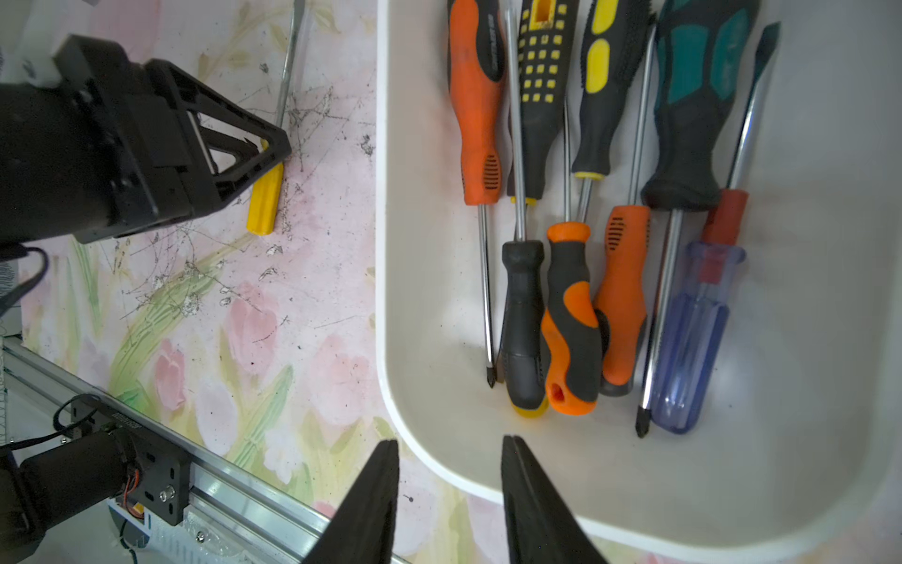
Operator: In image pixel coordinates, with x growing rightward, does the orange-handled screwdriver seen at (475, 97) have a smaller x value than the teal-and-black screwdriver seen at (694, 97)?
Robot: Yes.
Operator: Would moving the teal-and-black screwdriver seen at (694, 97) a bit to the left, as the camera sees it, bring it sideways closer to the orange-handled screwdriver seen at (475, 97)?
Robot: Yes.
